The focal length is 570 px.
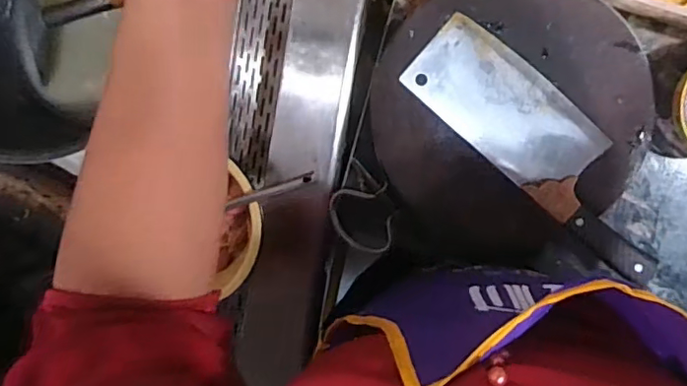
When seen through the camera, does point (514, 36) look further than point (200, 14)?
Yes

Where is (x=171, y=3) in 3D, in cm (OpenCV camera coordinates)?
(-8.5, -9.6, 29.7)

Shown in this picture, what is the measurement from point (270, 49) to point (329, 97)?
0.10 meters

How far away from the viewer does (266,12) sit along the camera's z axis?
584mm

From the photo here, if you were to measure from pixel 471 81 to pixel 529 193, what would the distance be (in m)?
0.11

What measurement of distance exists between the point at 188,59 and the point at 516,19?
0.32 m

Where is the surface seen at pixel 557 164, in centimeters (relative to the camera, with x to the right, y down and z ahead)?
(19.1, -2.5, 48.3)

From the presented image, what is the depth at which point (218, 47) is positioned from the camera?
0.33 metres

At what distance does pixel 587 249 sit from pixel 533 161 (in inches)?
3.66

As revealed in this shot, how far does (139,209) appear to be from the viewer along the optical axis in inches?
13.33

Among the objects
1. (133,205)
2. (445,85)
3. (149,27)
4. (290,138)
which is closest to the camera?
(149,27)

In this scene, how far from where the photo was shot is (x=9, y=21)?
57.6cm

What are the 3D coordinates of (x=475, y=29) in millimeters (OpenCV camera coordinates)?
(116, -145, 480)

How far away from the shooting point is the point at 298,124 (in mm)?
549

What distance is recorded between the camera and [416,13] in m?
0.53

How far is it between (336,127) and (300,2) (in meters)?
0.12

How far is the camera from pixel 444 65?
19.50 inches

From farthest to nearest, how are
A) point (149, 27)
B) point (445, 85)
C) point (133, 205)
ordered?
point (445, 85) > point (133, 205) > point (149, 27)

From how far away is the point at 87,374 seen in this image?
298 millimetres

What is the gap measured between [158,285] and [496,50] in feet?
1.07

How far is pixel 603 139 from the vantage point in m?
0.47

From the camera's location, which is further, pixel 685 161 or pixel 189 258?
pixel 685 161

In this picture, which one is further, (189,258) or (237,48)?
(237,48)
